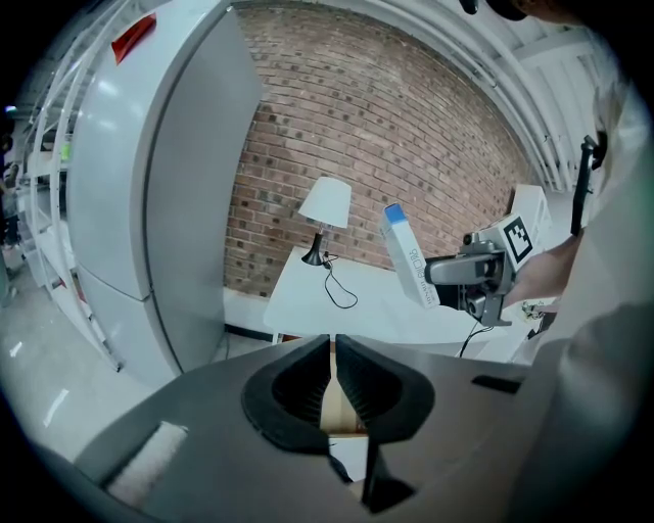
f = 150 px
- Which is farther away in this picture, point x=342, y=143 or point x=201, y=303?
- point x=342, y=143
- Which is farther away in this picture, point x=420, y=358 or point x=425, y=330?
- point x=425, y=330
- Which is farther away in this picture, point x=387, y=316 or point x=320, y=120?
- point x=320, y=120
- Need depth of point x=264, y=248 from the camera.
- 86.2 centimeters
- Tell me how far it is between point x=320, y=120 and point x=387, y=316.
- 97.9 centimeters
